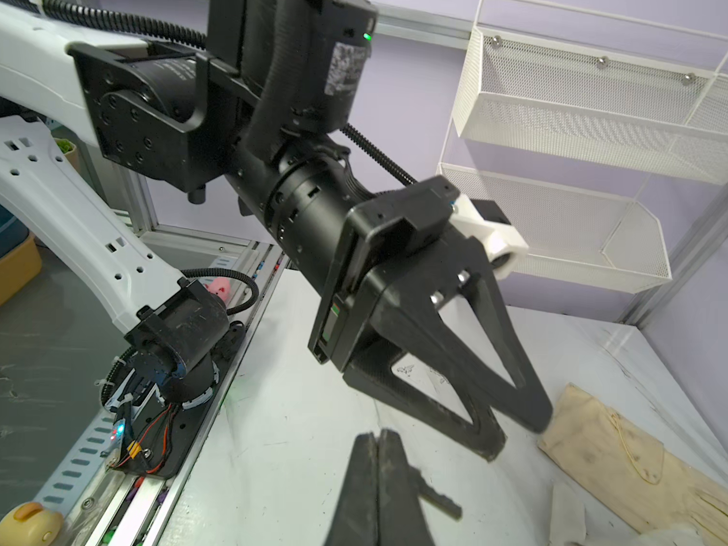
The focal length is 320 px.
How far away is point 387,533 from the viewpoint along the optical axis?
6.1 cm

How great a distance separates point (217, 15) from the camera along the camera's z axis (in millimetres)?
144

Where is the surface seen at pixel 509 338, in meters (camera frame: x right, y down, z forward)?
(0.063, 0.026, 0.139)

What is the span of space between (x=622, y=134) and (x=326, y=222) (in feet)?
1.21

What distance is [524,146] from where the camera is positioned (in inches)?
14.88

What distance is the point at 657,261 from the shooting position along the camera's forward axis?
0.44 m

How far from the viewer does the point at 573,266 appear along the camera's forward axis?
1.431ft

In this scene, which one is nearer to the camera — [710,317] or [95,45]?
[95,45]

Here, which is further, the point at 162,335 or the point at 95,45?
the point at 162,335

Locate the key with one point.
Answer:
(439, 500)

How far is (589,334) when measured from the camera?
60.1 cm

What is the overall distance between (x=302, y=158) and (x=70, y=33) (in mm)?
145

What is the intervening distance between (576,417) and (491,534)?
210 millimetres

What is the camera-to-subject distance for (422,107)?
18.97 inches

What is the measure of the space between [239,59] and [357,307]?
0.12 metres

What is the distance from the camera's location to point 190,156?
6.52 inches

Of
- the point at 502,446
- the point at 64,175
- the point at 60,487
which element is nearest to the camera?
the point at 502,446

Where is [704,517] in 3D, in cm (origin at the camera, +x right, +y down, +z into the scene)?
(40.0, 26.9, 37.4)

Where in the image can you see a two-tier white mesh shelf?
(592, 125)
